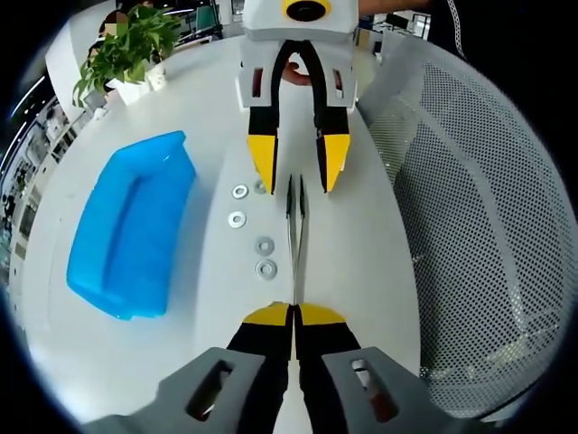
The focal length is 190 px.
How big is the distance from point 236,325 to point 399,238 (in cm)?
15.1

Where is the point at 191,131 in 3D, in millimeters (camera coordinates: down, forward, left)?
(-125, 228, 146)

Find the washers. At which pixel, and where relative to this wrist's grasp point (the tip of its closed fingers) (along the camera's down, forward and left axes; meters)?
(266, 268), offset (-0.021, 0.024, 0.023)

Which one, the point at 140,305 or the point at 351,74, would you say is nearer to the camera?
the point at 140,305

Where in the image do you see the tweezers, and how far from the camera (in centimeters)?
(291, 231), 15.4 centimeters

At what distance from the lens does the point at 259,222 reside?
0.16 m

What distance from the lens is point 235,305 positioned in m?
0.12

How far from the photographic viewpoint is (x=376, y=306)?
123mm

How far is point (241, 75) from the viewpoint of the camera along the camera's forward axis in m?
0.11

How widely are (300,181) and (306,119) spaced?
10.9cm

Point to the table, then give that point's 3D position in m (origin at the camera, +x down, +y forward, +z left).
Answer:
(370, 262), at (0.036, 0.140, -0.062)

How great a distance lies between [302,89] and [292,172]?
8.08 inches

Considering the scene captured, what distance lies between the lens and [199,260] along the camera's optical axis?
0.462 feet

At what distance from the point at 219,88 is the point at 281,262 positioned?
36.8cm

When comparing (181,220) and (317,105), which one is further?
(181,220)

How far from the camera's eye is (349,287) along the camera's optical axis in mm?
131

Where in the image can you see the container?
(127, 235)

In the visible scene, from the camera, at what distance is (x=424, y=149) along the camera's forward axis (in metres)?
0.18

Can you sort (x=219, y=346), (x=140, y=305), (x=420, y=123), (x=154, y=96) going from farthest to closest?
(x=154, y=96) → (x=420, y=123) → (x=219, y=346) → (x=140, y=305)

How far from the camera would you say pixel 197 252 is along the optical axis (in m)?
0.14

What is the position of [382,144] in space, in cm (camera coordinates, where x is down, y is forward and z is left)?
(-10.9, 24.6, -13.3)
